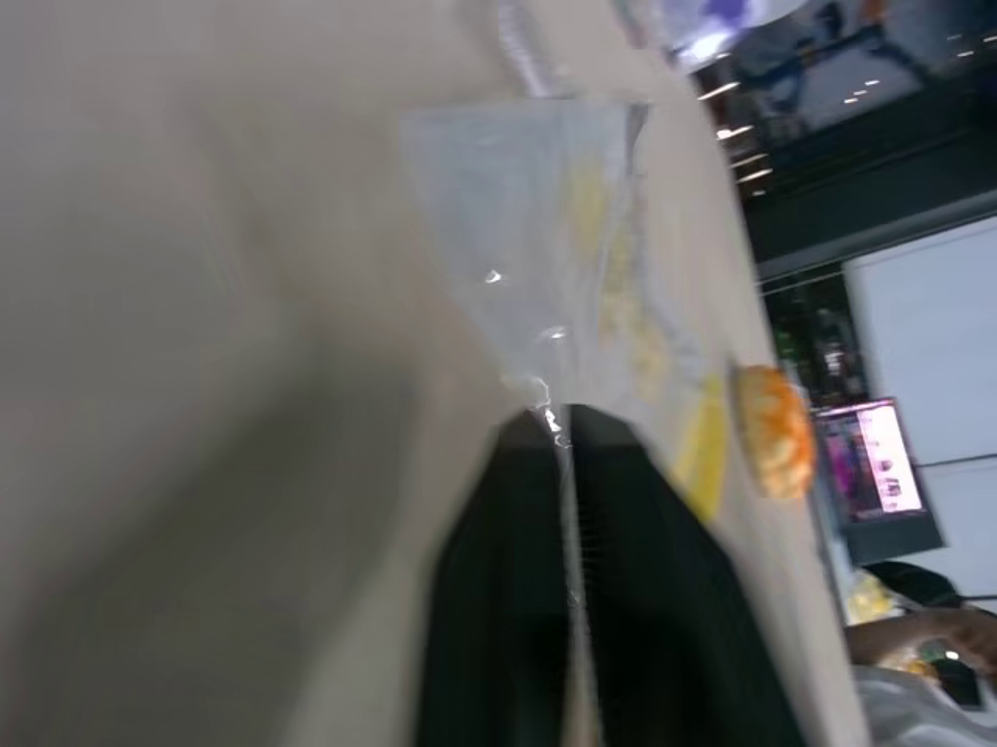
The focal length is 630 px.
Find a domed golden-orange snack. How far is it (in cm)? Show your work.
Pixel: (776, 434)
Edges: (763, 365), (789, 498)
Apparent size = sqrt((789 - 763)^2 + (498 - 365)^2) = 136 px
True size: about 9.0 cm
Distance from the camera = focal length * true size / apparent size = 630 * 9.0 / 136 = 41.7 cm
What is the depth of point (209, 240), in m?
0.08
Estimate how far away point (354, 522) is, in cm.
8.7
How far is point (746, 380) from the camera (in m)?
0.41
